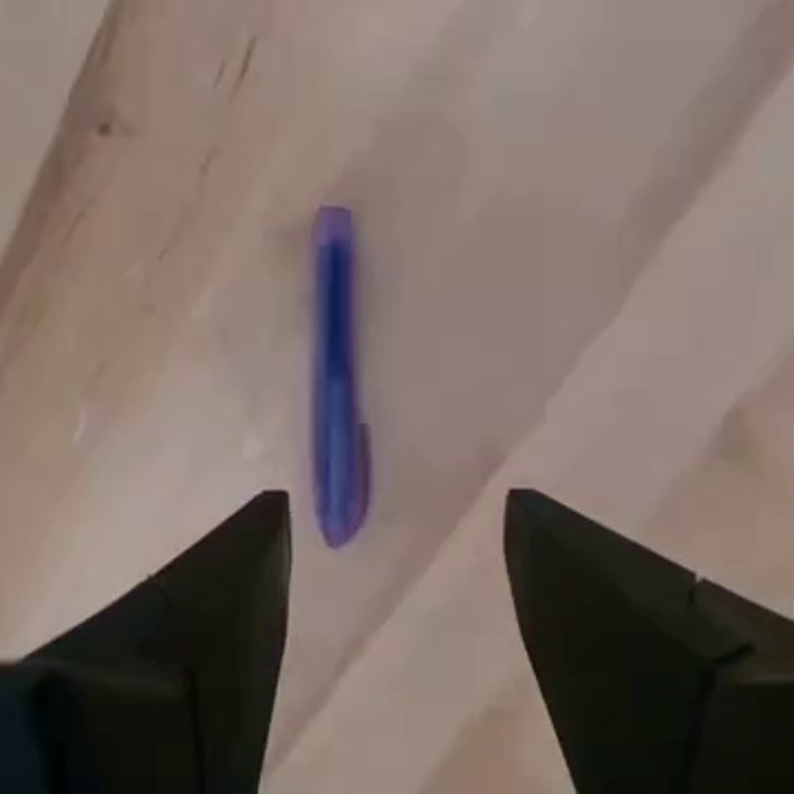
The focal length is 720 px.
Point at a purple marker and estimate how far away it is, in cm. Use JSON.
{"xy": [334, 378], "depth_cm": 18.3}
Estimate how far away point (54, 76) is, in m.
0.160
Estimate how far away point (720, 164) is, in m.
0.170
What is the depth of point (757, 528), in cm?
20.5
